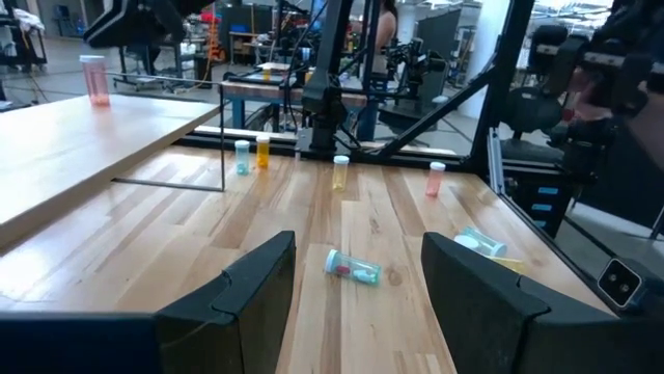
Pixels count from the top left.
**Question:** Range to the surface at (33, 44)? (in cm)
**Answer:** 433.4 centimeters

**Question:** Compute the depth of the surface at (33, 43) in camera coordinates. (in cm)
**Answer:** 433.6 centimeters

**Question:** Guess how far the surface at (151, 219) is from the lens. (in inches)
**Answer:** 18.6 inches

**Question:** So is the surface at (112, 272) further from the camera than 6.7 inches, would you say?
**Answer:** yes

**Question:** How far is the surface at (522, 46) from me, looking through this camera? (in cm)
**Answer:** 66.2 centimeters

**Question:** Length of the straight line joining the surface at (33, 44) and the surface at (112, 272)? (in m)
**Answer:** 5.758 meters

